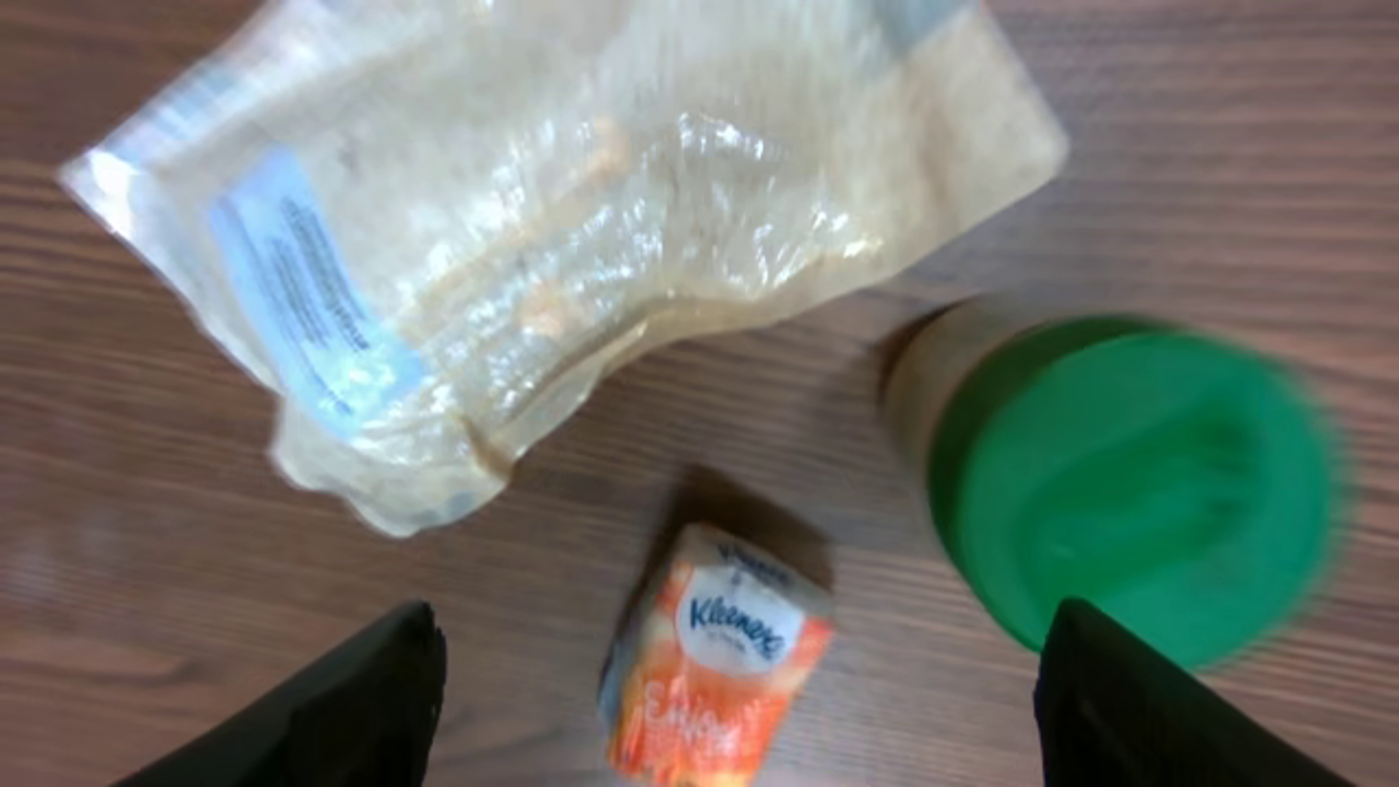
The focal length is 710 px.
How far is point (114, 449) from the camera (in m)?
0.236
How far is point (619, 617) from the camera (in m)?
0.231
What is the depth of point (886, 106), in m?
0.168
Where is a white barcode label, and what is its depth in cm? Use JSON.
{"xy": [346, 363], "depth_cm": 18.6}
